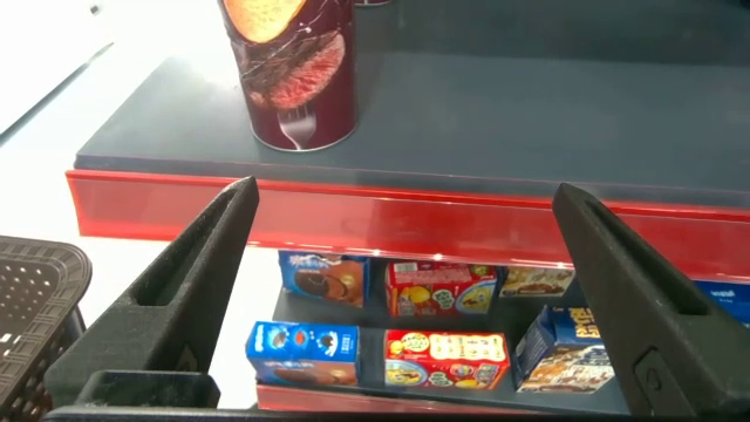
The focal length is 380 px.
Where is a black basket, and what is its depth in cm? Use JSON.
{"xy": [45, 267], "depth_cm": 25.3}
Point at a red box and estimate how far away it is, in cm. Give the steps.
Pixel: (434, 358)
Edges: (386, 358), (509, 361)
Size in the image = sqrt((509 - 386)**2 + (361 - 358)**2) = 123 px
Physical size ~ 15.5 cm
Depth = focal length * physical size / size in the image = 380 * 15.5 / 123 = 47.9 cm
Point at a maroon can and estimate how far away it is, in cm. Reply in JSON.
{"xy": [290, 34], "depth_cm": 17.9}
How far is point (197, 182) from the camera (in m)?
0.22
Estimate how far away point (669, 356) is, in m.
0.07
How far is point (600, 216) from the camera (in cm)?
10.8
